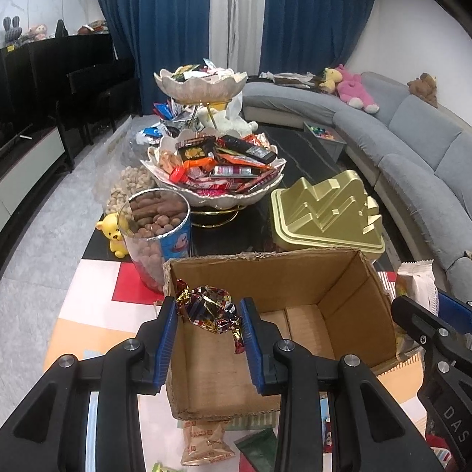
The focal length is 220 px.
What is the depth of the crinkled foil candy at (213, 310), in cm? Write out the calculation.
Physical size ≈ 2.3 cm
Opposite edges: (202, 327), (227, 291)
Apparent size = √((227 - 202)² + (327 - 291)²) = 44 px
Depth = focal length · physical size / apparent size = 220 · 2.3 / 44 = 11.5 cm
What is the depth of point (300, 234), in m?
0.30
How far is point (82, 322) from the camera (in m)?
0.32
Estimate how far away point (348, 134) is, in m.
1.19
